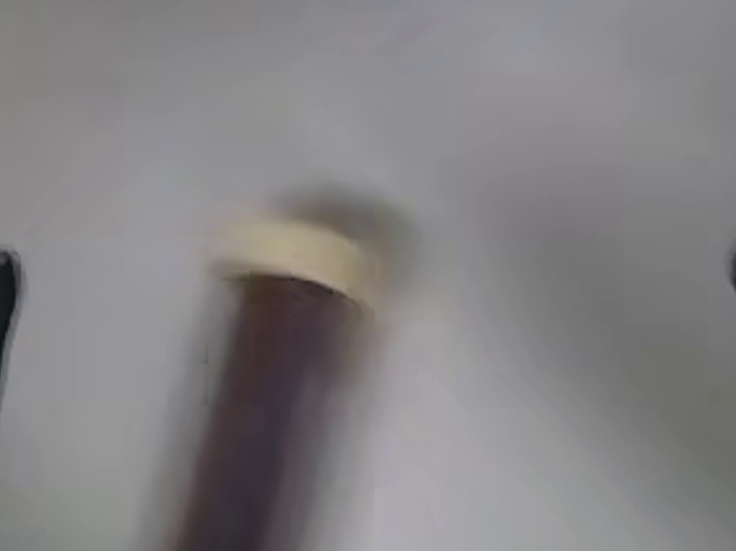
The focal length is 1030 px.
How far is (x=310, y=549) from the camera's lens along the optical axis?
0.210m

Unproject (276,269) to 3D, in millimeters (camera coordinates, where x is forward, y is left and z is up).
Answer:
(213, 19, 1)

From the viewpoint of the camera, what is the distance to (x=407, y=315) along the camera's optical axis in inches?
9.04

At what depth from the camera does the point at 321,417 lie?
207 millimetres

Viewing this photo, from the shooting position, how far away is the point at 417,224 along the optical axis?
0.237 meters

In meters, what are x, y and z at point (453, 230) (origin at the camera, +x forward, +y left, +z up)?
(0.235, -0.019, 0.011)

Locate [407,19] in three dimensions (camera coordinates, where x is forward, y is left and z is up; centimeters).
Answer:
(25.7, -1.0, 6.5)

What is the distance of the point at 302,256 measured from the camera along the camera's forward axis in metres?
0.212

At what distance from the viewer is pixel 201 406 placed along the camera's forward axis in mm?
226

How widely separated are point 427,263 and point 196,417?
2.42 inches

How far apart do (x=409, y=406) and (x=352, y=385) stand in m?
0.013

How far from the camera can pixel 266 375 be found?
0.206 meters

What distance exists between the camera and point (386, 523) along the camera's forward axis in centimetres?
21.4

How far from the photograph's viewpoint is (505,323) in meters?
0.224
